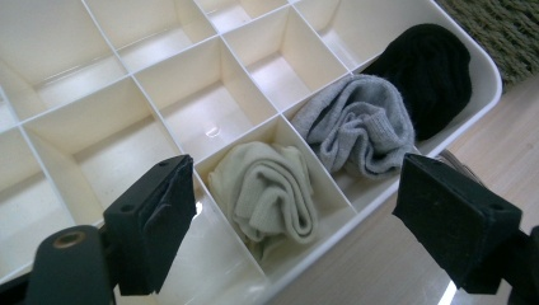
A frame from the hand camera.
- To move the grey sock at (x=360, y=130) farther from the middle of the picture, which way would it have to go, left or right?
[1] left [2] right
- [2] right
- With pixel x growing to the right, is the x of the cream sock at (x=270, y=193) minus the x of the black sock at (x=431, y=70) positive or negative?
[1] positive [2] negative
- [2] negative
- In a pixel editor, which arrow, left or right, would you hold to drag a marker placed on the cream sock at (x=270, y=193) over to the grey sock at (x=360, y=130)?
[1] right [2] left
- [1] right
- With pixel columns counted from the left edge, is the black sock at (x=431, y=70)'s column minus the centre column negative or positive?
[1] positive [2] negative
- [1] positive
